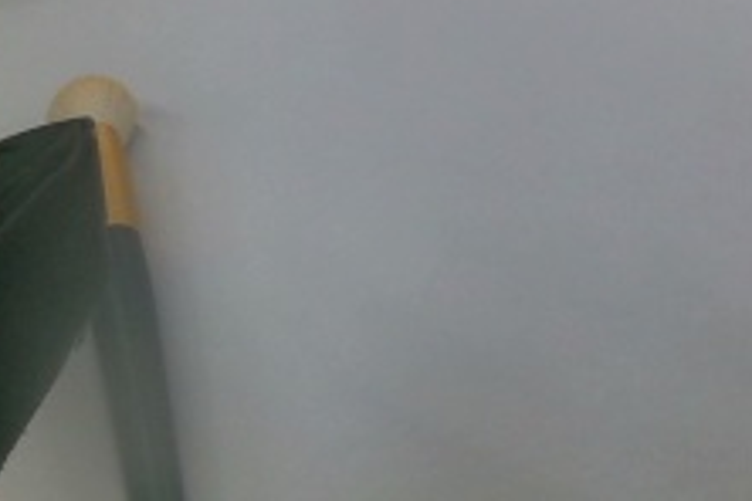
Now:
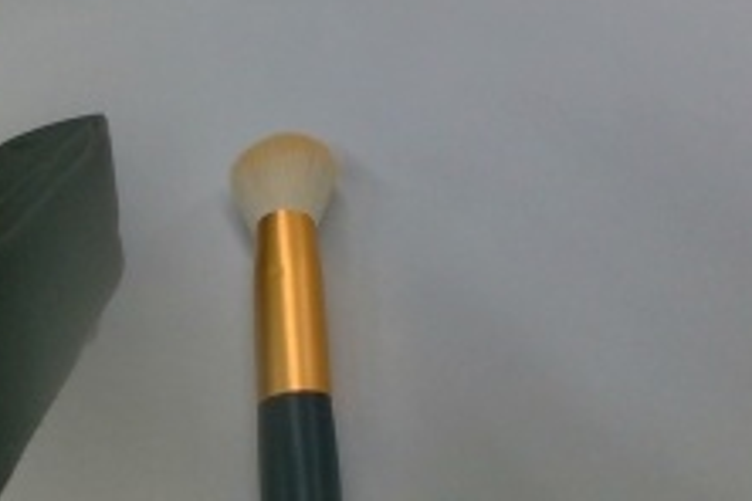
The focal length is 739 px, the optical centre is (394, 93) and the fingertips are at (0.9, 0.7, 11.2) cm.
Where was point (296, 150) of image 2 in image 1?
[98, 85]
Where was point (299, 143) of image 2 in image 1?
[101, 82]
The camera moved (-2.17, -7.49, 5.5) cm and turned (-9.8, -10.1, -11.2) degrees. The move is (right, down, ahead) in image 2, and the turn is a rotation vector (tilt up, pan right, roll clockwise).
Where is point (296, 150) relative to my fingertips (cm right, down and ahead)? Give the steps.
Match in image 1: (98, 85)
Lens distortion: small
Without the rotation = (98, 85) rotated by (9.8, 10.1, 11.2) degrees = (254, -82)
Disparity in y = -82 - 150 = -232 px
Pixels from centre = -82 - 93 = -175 px
Depth = (focal length * move down - pixels from centre * move ahead) / disparity = (739 * (-7.49) - (-175) * 5.5) / (-232) = (-5535.11 - (-962.5)) / (-232) = -4572.61 / (-232) = 19.7 cm
Right of the camera = (x - centre x) * depth / focal length = (296 - 394) * 19.7 / 739 = -2.6 cm
Down from the camera = (y - centre y) * depth / focal length = (150 - 93) * 19.7 / 739 = 1.5 cm
Offset = (right, down, depth) - fingertips = (-2.6, 1.5, 19.7) - (0.9, 0.7, 11.2) = (-3.5, 0.8, 8.5) cm
Between the fingers? no
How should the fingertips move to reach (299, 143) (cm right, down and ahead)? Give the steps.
Match in image 1: (101, 82)
Lens distortion: small
Without the rotation = (101, 82) rotated by (9.8, 10.1, 11.2) degrees = (257, -85)
Disparity in y = -85 - 143 = -228 px
Pixels from centre = -85 - 93 = -178 px
Depth = (focal length * move down - pixels from centre * move ahead) / disparity = (739 * (-7.49) - (-178) * 5.5) / (-228) = (-5535.11 - (-979)) / (-228) = -4556.11 / (-228) = 20.0 cm
Right of the camera = (x - centre x) * depth / focal length = (299 - 394) * 20.0 / 739 = -2.6 cm
Down from the camera = (y - centre y) * depth / focal length = (143 - 93) * 20.0 / 739 = 1.4 cm
Offset = (right, down, depth) - fingertips = (-2.6, 1.4, 20.0) - (0.9, 0.7, 11.2) = (-3.5, 0.7, 8.8) cm
Between the fingers? no
